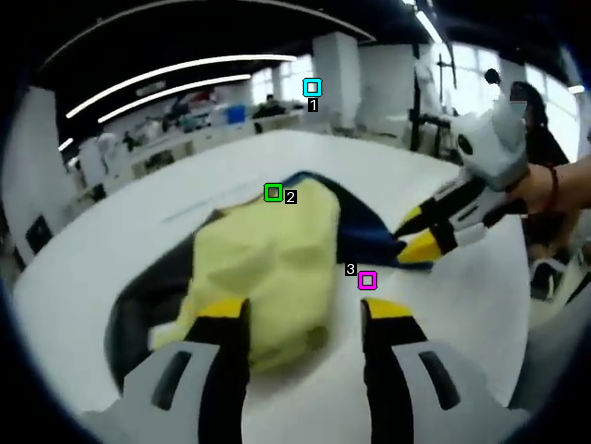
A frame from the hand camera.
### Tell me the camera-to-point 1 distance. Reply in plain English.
Roughly 4.24 m from the viewpoint.

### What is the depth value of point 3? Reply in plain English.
Around 0.19 m.

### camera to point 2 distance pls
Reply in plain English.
0.36 m or so.

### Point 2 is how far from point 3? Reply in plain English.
Approximately 0.24 m.

